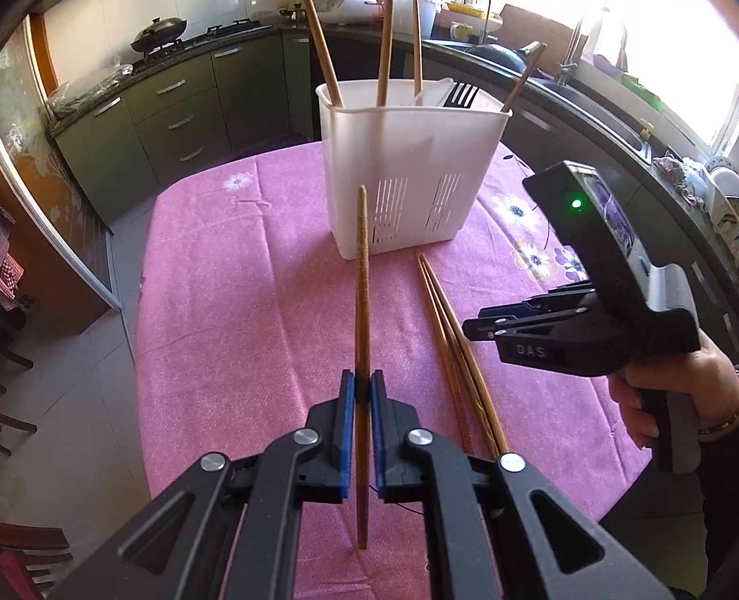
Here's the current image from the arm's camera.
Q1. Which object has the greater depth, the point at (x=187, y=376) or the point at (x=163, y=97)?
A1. The point at (x=163, y=97).

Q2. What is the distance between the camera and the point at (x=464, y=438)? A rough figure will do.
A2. Around 207 millimeters.

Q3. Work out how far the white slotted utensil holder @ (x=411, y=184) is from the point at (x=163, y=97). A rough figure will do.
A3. Around 1525 millimeters.

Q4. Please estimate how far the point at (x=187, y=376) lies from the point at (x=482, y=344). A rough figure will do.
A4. Around 265 millimeters.

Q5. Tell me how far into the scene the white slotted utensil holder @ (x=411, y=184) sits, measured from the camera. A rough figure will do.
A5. Around 222 millimeters.

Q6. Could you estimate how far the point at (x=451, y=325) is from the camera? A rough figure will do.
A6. Around 256 millimeters.

